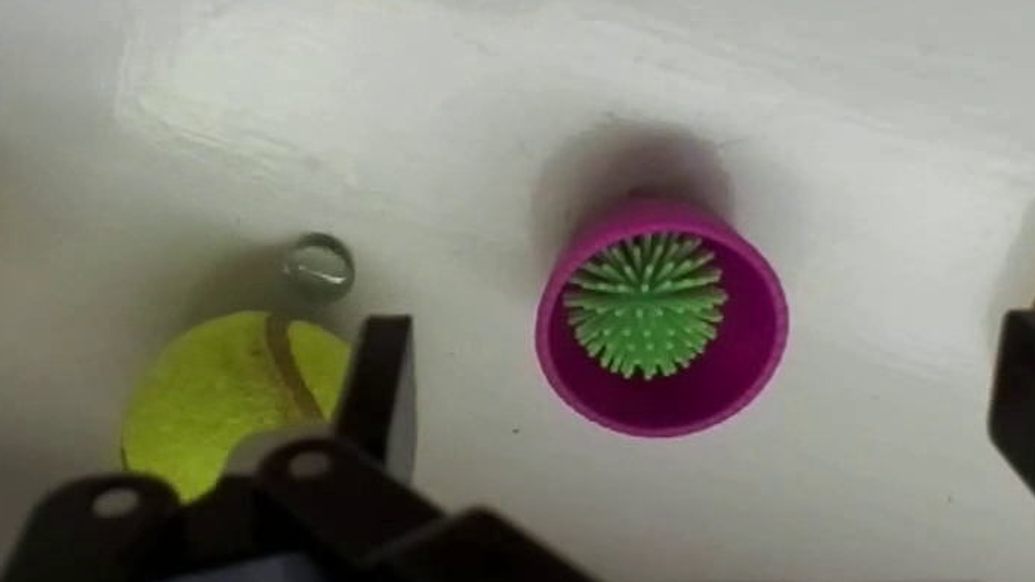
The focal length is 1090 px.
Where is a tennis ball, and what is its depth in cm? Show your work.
Pixel: (225, 399)
Opposite edges: (119, 457), (330, 333)
Apparent size = √((330 − 119)² + (457 − 333)²) = 245 px
Physical size ≈ 5.6 cm
Depth = focal length × physical size ÷ apparent size = 1090 × 5.6 ÷ 245 = 24.9 cm
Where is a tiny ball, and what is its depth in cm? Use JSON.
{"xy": [647, 304], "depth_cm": 26.4}
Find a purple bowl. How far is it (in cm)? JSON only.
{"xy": [751, 375], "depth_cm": 26.3}
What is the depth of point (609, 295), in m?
0.266
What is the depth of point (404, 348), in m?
0.143
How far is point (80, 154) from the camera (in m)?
0.272
